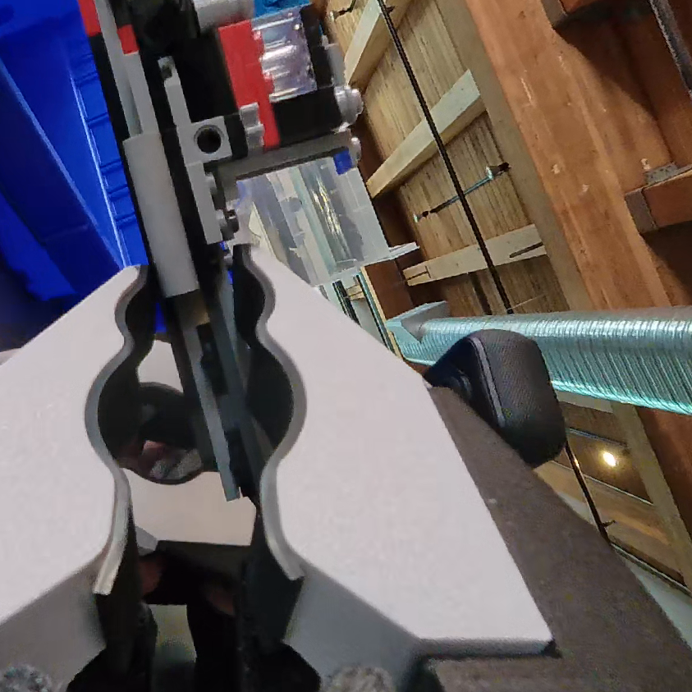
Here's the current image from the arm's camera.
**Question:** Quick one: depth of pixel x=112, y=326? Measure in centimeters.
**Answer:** 10.3

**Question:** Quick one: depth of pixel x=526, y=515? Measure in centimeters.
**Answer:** 8.4

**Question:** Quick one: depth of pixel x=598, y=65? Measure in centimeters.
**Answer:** 408.1

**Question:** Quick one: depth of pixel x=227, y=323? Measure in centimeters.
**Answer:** 13.9

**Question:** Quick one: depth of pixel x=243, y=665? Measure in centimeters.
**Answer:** 22.8

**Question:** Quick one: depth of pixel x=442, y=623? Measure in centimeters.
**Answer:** 7.0

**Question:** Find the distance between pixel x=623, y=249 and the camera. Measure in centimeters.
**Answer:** 414.4

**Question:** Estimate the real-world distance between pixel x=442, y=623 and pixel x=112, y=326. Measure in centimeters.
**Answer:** 6.5

